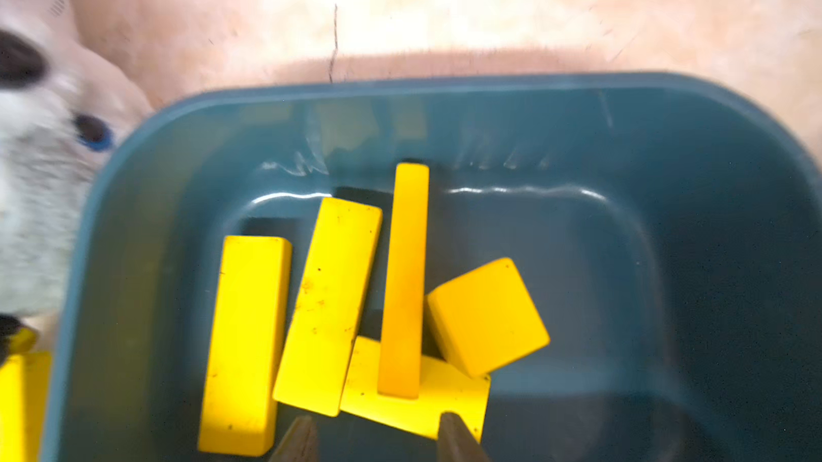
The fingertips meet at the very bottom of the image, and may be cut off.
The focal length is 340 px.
Viewed through the wrist-mounted camera, the grey-and-white plush dog is displaced vertically from the gripper's boresight by 8 centimeters up.
Centering the tool tip on the grey-and-white plush dog calls for a sideways translation of 12 centimeters to the left.
Along the tool axis, the grey-and-white plush dog sits beyond the tool tip by 6 centimeters.
The axial distance from the jaws to the dark teal plastic tub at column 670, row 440 is 4 centimeters.
